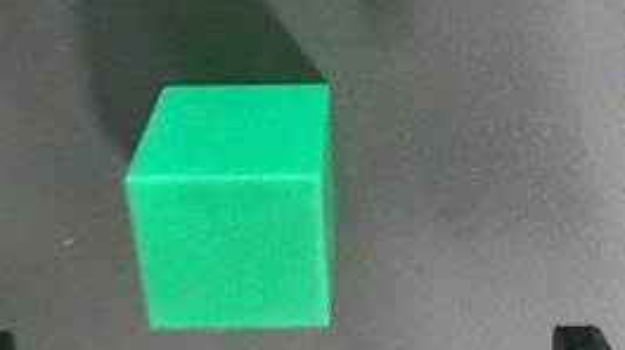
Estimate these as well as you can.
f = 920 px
How wide must the gripper open to fit around the green cube at pixel x=233, y=206?
0.037 metres
